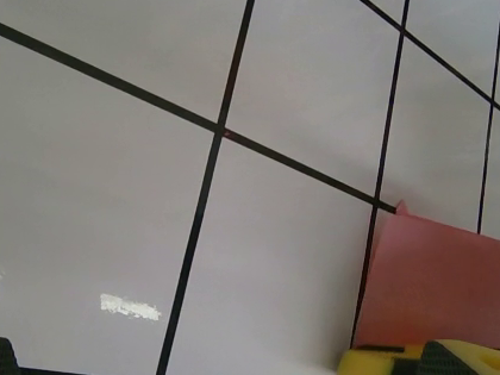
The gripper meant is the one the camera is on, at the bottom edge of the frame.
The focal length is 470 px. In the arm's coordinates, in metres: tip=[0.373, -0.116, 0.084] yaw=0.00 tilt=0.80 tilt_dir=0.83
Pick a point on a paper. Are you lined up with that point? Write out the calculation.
Paper: pixel (458, 283)
Spot straight below the gripper: (85, 311)
Offset right in the picture ≈ 0.173 m
Offset up in the picture ≈ 0.001 m
Picture right, in the arm's axes = (cos(yaw), sin(yaw)) = (cos(0.00), sin(0.00)) = (1.000, 0.000)
Picture up, in the arm's axes = (-sin(yaw), cos(yaw)) = (0.000, 1.000)
Move = offset right × picture right + offset up × picture up = 0.173 × (1.000, 0.000) + 0.001 × (0.000, 1.000) = (0.173, 0.001) m
Target = tip + move = (0.373, -0.116) + (0.173, 0.001) = (0.546, -0.115) m
Length of the move = √(0.173² + 0.001²) = 0.173 m
Lined up (within 0.02 m)? 0.173 ≥ 0.02, so no
